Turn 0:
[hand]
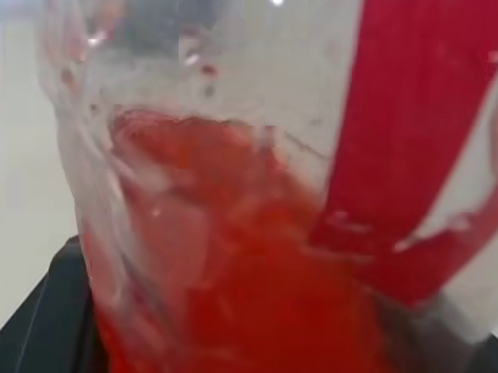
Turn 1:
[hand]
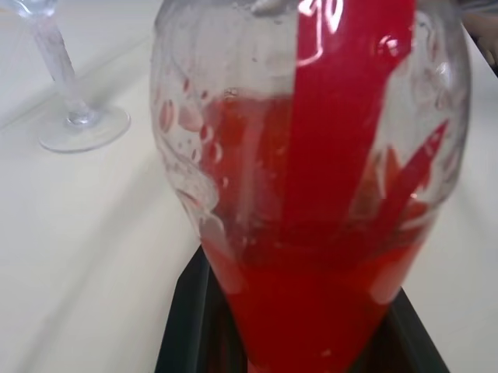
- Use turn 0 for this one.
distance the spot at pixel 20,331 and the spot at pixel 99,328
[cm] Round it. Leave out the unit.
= 1
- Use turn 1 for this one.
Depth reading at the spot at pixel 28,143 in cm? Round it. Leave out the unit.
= 23
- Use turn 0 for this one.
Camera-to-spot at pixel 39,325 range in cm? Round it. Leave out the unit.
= 6
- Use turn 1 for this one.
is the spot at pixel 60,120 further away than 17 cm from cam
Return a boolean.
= True
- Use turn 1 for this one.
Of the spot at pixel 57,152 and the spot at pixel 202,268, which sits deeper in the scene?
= spot at pixel 57,152
